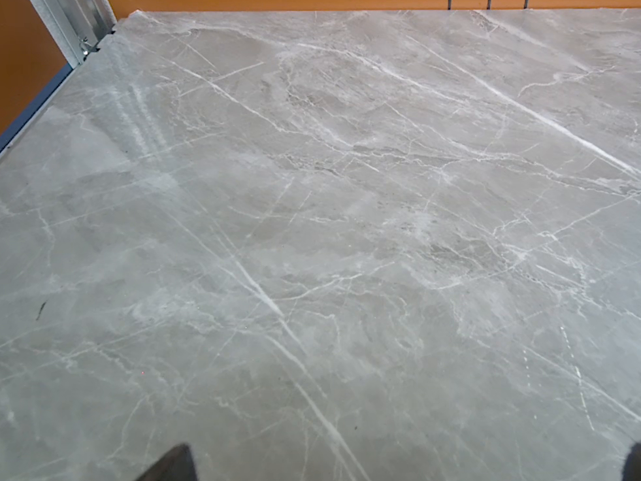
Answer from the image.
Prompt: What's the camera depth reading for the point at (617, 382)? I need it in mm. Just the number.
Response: 157

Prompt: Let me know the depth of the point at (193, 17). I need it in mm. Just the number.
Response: 424

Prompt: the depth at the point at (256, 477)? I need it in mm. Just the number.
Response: 169

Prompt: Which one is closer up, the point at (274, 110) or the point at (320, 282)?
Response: point at (320, 282)

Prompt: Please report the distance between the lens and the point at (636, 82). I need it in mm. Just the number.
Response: 272

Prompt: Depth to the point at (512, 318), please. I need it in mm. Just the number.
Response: 183

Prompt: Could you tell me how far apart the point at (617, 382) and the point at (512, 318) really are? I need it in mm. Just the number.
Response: 47

